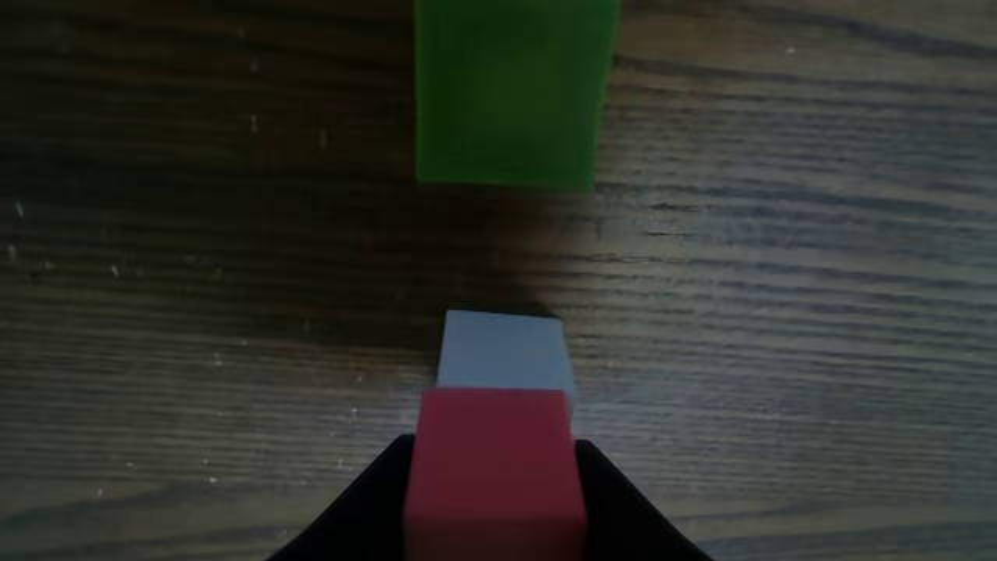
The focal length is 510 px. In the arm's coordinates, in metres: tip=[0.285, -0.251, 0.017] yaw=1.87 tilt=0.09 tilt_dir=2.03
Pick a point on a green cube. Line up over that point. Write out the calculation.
Green cube: at (514, 84)
Where the gripper would land: (486, 379)
Gap right in the image ≈ 0.005 m
Gap up in the image ≈ 0.068 m
Image right, in the arm's axes = (cos(yaw), sin(yaw)) = (cos(1.87), sin(1.87)) = (-0.295, 0.956)
Image up, in the arm's axes = (-sin(yaw), cos(yaw)) = (-0.956, -0.295)
Move = gap right · image right + gap up · image up = 0.005 · (-0.295, 0.956) + 0.068 · (-0.956, -0.295) = (-0.066, -0.015) m
Target = tip + move = (0.285, -0.251) + (-0.066, -0.015) = (0.219, -0.266) m
Distance to move = √((-0.066)² + (-0.015)²) = 0.068 m
Already lined up (within 0.02 m)? 0.068 ≥ 0.02, so no
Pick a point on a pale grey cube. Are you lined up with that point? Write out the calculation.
Pale grey cube: at (502, 351)
Where the gripper would land: (486, 379)
Gap right in the image ≈ 0.004 m
Gap up in the image ≈ 0.017 m
Image right, in the arm's axes = (cos(yaw), sin(yaw)) = (cos(1.87), sin(1.87)) = (-0.295, 0.956)
Image up, in the arm's axes = (-sin(yaw), cos(yaw)) = (-0.956, -0.295)
Move = gap right · image right + gap up · image up = 0.004 · (-0.295, 0.956) + 0.017 · (-0.956, -0.295) = (-0.017, -0.001) m
Target = tip + move = (0.285, -0.251) + (-0.017, -0.001) = (0.268, -0.252) m
Distance to move = √((-0.017)² + (-0.001)²) = 0.017 m
Lined up (within 0.02 m)? 0.017 < 0.02, so yes
